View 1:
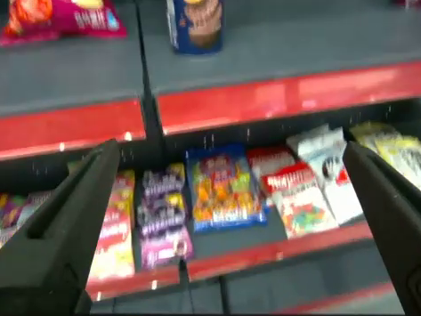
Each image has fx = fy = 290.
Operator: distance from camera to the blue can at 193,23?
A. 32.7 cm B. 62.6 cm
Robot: A. 32.7 cm
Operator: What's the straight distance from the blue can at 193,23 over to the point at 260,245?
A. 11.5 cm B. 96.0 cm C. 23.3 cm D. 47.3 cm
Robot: D. 47.3 cm
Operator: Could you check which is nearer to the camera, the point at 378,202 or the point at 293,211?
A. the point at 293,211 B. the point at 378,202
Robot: B. the point at 378,202
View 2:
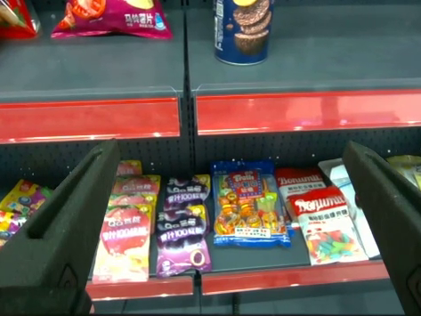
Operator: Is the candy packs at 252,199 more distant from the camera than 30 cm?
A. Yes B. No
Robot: A. Yes
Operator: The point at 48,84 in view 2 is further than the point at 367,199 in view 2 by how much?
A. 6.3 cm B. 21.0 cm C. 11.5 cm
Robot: B. 21.0 cm
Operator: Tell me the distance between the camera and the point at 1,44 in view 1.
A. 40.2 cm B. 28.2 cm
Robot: A. 40.2 cm
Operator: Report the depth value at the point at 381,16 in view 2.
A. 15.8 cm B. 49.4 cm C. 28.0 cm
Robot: B. 49.4 cm
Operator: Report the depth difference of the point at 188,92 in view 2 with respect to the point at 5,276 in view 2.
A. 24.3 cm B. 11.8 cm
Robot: A. 24.3 cm
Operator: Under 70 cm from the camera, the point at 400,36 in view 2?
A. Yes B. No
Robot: A. Yes
